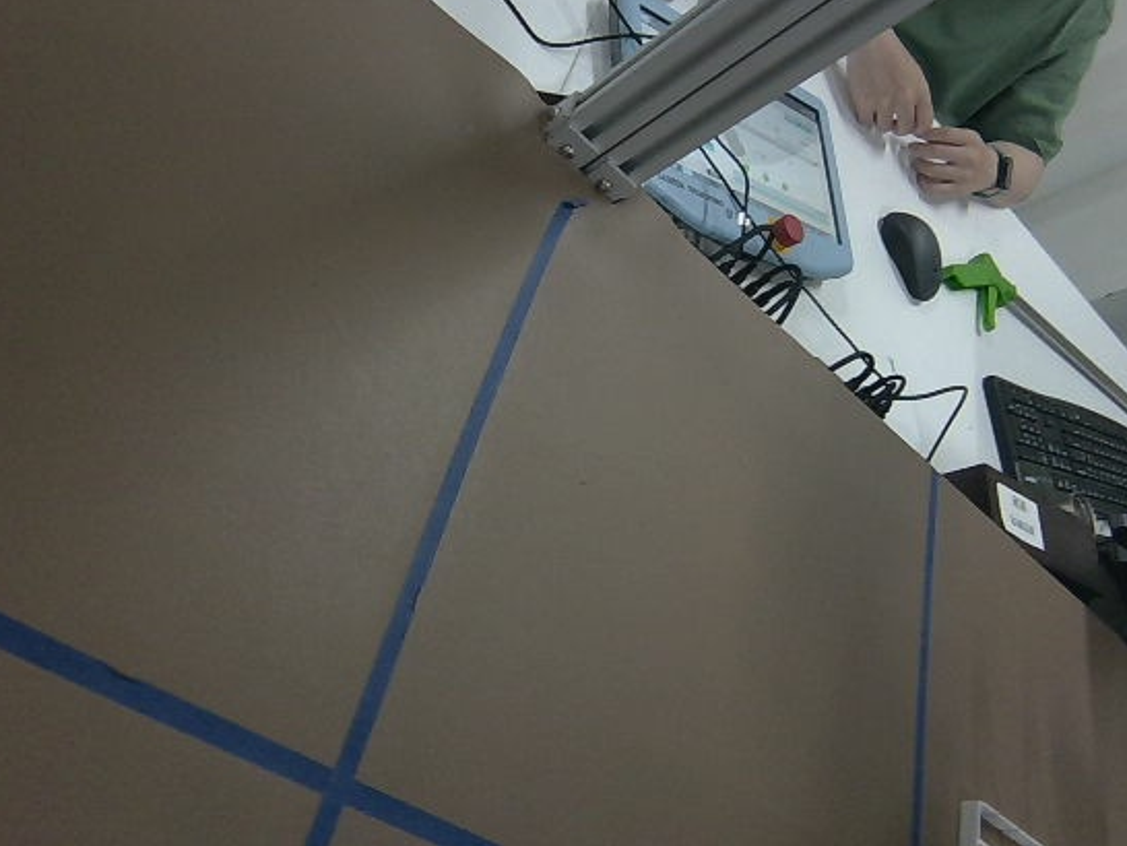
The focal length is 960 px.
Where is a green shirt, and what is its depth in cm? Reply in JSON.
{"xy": [1004, 44], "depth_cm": 132.8}
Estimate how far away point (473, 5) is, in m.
0.748
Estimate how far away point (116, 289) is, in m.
0.385
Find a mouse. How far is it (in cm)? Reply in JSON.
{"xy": [907, 238], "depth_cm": 107.8}
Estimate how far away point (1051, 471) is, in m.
1.153
